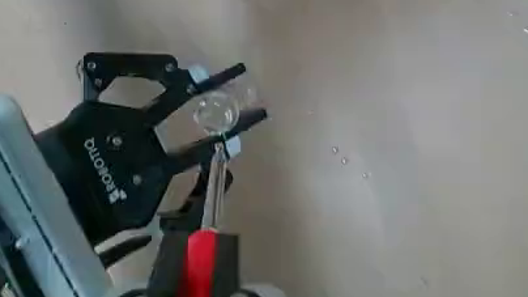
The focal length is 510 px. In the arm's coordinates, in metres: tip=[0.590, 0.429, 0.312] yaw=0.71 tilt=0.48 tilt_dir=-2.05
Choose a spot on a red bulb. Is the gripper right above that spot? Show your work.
Red bulb: at (198, 284)
Spot straight below the gripper: (383, 50)
Error right in the image ~ 0.011 m (measured in the arm's xy plane; from this camera angle, the point appears left of the landing spot)
Error up in the image ~ 0.009 m (measured in the arm's xy plane; from this camera angle, the point appears below the landing spot)
Image right, in the arm's axes = (cos(yaw), sin(yaw)) = (cos(0.71), sin(0.71)) = (0.758, 0.652)
Image up, in the arm's axes = (-sin(yaw), cos(yaw)) = (-0.652, 0.758)
Move = error right * image right + error up * image up = 0.011 * (0.758, 0.652) + 0.009 * (-0.652, 0.758) = (0.002, 0.014) m
New position = tip + move = (0.590, 0.429) + (0.002, 0.014) = (0.592, 0.443) m
Length of the move = sqrt(0.002**2 + 0.014**2) = 0.014 m
Lined up (within 0.02 m)? 0.014 < 0.02, so yes
